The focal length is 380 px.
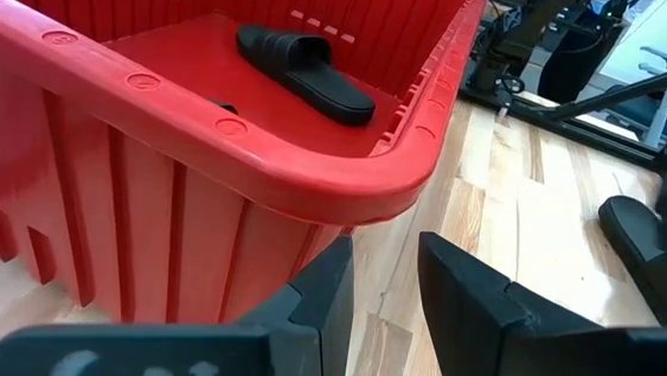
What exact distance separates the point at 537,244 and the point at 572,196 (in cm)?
16.8

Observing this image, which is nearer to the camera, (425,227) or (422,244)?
(422,244)

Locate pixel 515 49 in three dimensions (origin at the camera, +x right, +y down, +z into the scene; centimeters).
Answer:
(32.1, -24.4, 65.2)

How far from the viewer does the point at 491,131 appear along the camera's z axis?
66.6 centimetres

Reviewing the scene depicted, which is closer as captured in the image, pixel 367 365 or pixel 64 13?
pixel 367 365

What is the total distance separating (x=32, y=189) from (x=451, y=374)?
21.9 centimetres

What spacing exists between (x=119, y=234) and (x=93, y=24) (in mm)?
401

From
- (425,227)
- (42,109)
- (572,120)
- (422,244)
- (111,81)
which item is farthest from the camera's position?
(572,120)

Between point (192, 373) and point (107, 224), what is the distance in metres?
0.183

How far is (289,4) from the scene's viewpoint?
623mm

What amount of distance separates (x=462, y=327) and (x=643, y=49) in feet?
11.971

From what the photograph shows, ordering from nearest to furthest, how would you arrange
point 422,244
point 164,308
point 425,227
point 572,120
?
point 422,244
point 164,308
point 425,227
point 572,120

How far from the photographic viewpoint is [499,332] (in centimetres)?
5.8

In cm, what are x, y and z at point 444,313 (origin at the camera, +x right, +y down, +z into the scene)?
(2.4, 2.7, 8.2)

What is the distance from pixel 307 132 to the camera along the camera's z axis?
1.605 feet

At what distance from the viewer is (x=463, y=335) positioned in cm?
7.2

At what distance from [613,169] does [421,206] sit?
45.6 cm

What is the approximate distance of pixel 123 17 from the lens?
50.6 cm

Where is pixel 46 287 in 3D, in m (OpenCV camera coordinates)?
(-0.206, 0.072, 0.286)

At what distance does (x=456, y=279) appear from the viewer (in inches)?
2.95

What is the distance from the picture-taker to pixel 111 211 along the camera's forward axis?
180 millimetres

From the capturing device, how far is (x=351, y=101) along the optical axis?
52.0 centimetres

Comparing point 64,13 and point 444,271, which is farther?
point 64,13
